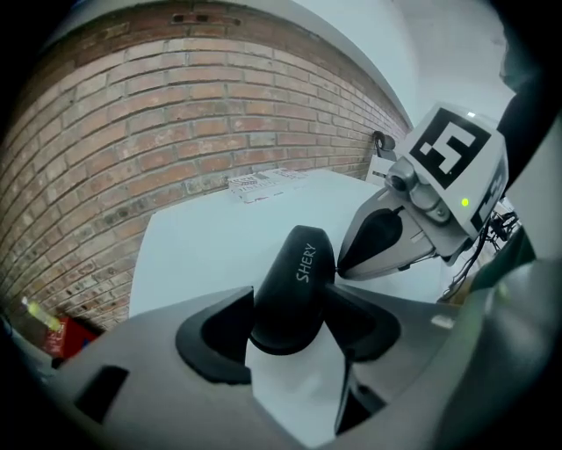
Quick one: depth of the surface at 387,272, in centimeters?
That's 10.9 cm.

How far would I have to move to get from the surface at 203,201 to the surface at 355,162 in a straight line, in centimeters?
Roughly 104.9 cm in a straight line.

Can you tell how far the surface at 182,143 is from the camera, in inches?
Roughly 11.9 in.

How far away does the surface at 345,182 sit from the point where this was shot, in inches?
That's 20.7 in.

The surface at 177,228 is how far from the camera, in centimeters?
Looks like 26.6 cm.

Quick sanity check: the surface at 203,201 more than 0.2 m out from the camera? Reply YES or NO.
YES

